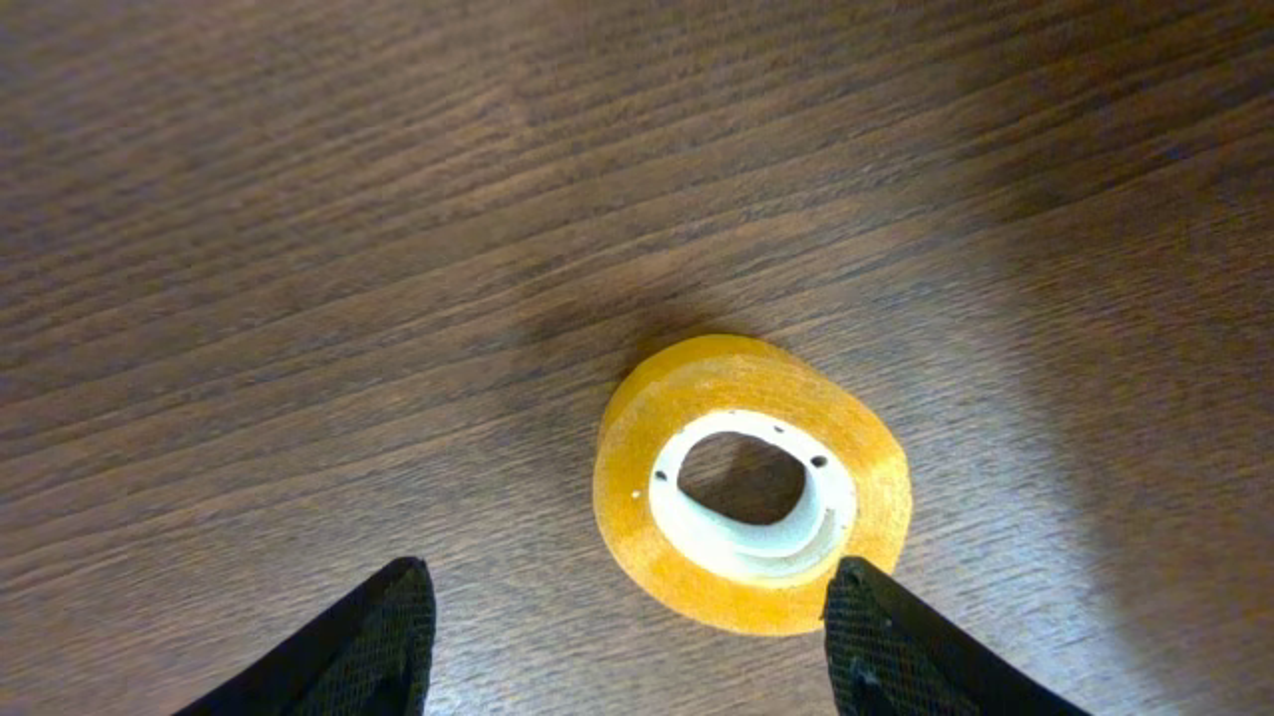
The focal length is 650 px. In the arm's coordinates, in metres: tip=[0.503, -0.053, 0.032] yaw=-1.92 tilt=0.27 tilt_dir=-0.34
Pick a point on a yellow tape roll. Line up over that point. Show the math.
Yellow tape roll: at (741, 575)
Spot straight below the gripper: (633, 528)
Offset right in the image ≈ 0.020 m
Offset up in the image ≈ -0.010 m
Image right, in the arm's axes = (cos(yaw), sin(yaw)) = (cos(-1.92), sin(-1.92)) = (-0.342, -0.940)
Image up, in the arm's axes = (-sin(yaw), cos(yaw)) = (0.940, -0.342)
Move = offset right × image right + offset up × image up = 0.020 × (-0.342, -0.940) + (-0.010) × (0.940, -0.342) = (-0.016, -0.015) m
New position = tip + move = (0.503, -0.053) + (-0.016, -0.015) = (0.487, -0.068) m
Length of the move = √((-0.016)² + (-0.015)²) = 0.022 m
Lined up to begin with (within 0.02 m)? 0.022 ≥ 0.02, so no
